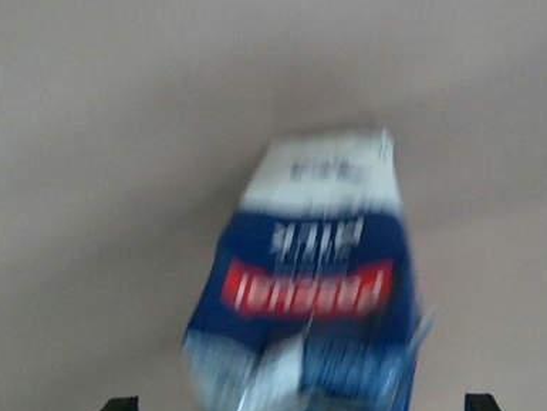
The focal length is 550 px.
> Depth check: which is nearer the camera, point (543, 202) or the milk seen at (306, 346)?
The milk seen at (306, 346).
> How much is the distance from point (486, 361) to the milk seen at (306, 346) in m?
0.288 metres.
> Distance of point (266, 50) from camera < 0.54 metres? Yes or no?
Yes.
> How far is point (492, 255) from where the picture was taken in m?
0.354 metres.
